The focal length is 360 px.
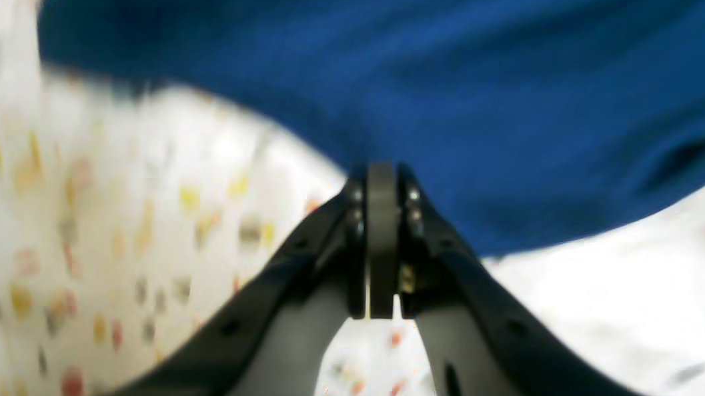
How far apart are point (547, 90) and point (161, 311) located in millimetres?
219

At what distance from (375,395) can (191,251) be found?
0.12 metres

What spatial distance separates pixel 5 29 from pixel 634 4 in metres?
0.33

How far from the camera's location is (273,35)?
0.632 feet

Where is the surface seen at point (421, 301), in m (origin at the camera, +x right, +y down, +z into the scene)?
(0.018, 0.027, 0.092)

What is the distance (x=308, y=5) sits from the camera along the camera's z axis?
18.8 cm

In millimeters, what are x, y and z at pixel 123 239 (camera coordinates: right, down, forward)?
(-118, 21, 195)

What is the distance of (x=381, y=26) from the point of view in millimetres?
181

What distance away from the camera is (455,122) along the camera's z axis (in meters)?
0.17

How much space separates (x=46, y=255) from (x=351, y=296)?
0.617 ft

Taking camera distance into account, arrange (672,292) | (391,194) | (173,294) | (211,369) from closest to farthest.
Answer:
(211,369) < (391,194) < (672,292) < (173,294)

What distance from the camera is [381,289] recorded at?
0.10 meters

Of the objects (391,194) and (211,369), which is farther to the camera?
(391,194)

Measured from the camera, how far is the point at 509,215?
6.49 inches

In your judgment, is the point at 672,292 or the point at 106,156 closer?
the point at 672,292

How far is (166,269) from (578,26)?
234 mm

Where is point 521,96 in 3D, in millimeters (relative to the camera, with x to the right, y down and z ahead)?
(81, -49, 169)

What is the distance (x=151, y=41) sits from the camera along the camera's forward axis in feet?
0.66

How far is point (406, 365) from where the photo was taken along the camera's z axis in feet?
0.55

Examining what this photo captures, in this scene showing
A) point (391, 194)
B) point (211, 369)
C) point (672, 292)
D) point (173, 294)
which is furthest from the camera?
point (173, 294)

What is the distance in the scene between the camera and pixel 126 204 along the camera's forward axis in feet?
0.64

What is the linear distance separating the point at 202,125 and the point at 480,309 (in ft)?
0.57

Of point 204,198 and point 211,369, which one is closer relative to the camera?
point 211,369
